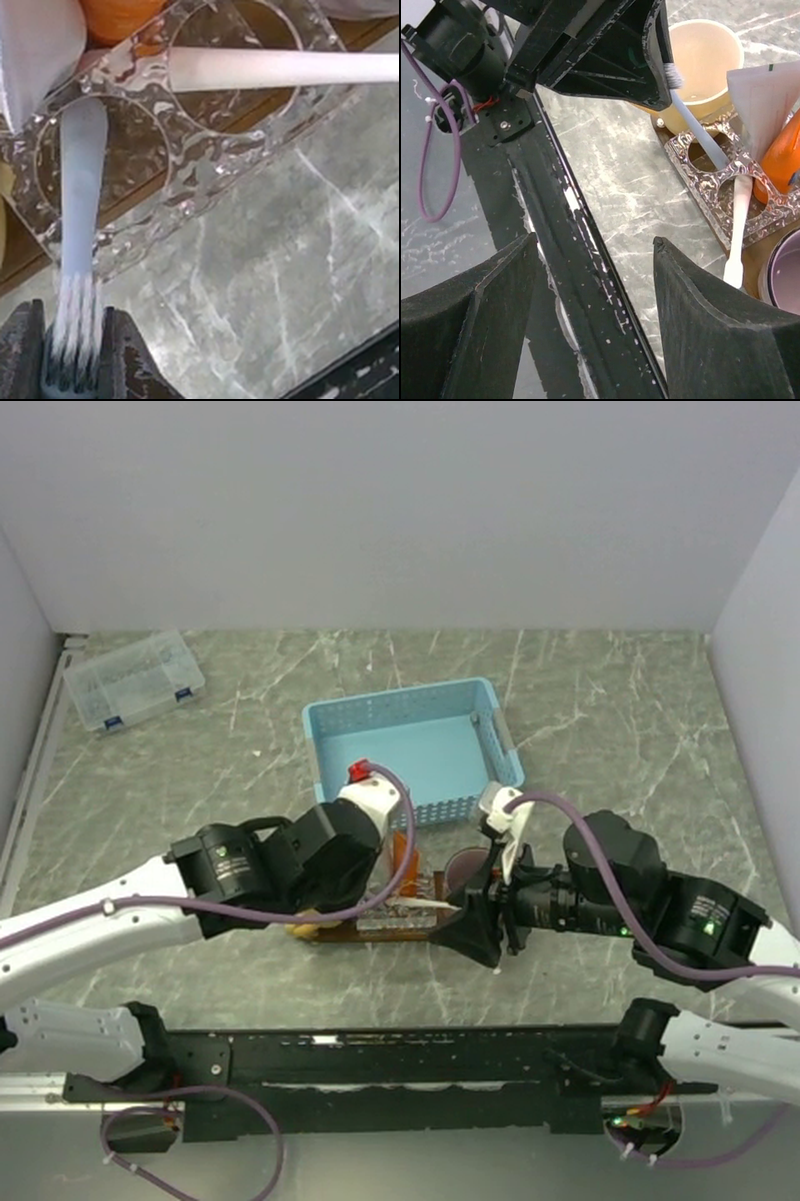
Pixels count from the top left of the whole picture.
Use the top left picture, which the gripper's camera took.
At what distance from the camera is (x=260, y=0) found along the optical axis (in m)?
0.22

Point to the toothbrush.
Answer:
(79, 203)

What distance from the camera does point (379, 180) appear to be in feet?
1.12

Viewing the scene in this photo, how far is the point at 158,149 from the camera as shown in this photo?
22.0 centimetres

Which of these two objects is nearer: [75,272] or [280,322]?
[75,272]

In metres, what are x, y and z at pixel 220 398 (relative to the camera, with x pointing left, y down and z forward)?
(-0.008, 0.086, 0.339)

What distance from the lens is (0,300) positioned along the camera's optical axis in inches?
12.51

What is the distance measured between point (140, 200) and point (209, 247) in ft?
0.38

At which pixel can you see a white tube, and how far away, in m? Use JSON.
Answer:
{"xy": [7, 2], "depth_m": 0.135}

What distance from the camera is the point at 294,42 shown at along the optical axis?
0.22 metres

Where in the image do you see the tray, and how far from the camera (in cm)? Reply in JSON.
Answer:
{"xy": [22, 271], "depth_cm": 30.1}

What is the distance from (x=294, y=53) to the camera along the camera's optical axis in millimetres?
217

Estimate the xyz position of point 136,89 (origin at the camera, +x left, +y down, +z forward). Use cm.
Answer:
(1.8, -3.0, 21.7)

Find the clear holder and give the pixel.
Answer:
(198, 148)

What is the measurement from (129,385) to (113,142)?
128 mm

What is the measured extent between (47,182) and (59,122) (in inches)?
0.66

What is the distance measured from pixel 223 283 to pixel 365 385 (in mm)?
78

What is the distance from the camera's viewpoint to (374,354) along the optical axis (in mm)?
347

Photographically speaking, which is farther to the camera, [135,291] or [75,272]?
[135,291]

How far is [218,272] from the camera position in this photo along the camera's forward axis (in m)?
0.33
